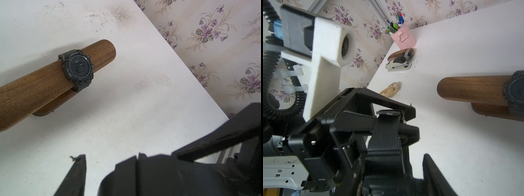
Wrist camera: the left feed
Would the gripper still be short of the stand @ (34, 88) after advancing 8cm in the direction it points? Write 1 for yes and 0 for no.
1

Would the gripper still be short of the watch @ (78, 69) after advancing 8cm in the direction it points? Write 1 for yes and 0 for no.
1

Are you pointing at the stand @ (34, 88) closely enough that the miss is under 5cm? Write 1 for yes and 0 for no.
0

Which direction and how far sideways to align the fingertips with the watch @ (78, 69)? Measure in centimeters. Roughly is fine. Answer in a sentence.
Lining my fingers up with the watch @ (78, 69) takes a sideways move of 6cm to the left.

